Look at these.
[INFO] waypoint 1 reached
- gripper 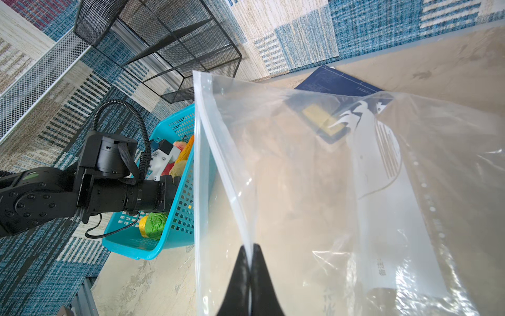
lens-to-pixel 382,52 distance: 36 centimeters
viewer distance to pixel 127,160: 29 centimeters
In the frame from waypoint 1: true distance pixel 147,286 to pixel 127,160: 31 centimeters
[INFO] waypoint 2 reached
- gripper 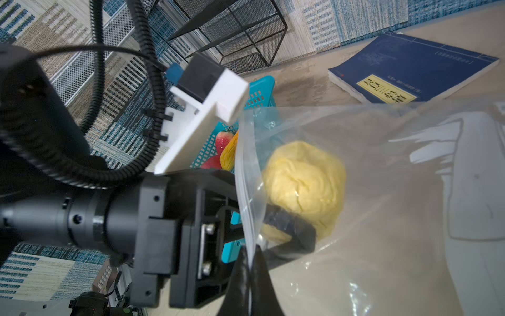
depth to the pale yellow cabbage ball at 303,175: 11 centimeters
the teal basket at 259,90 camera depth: 38 centimeters
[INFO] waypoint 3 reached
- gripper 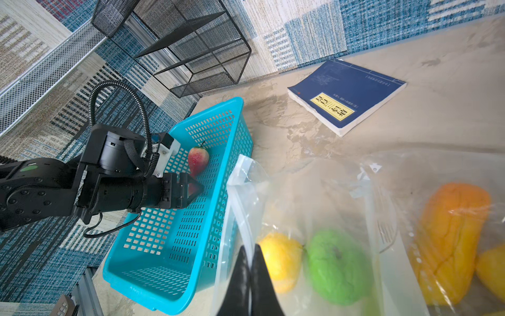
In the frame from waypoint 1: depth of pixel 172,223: 32 centimeters
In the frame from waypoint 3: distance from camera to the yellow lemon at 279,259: 18 centimeters
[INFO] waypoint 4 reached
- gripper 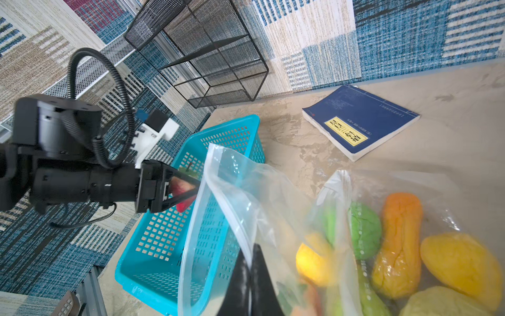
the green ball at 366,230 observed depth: 22 centimeters
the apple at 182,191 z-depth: 29 centimeters
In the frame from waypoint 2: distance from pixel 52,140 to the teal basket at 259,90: 33 centimeters
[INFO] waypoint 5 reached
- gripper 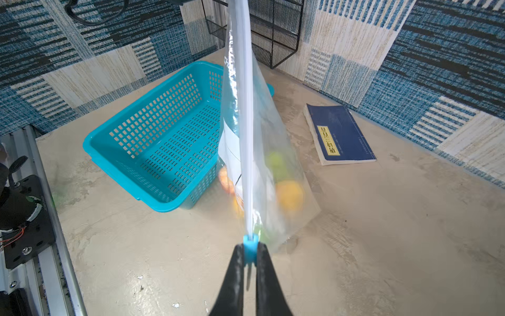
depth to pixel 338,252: 32 centimeters
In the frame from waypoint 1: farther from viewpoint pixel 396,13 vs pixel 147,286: Pixel 147,286
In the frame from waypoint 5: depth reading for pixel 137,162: 44 centimeters
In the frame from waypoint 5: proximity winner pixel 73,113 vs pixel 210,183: Pixel 210,183
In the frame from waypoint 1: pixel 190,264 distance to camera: 38 centimeters
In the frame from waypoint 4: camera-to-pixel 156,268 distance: 39 centimeters
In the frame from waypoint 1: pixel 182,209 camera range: 35 centimeters
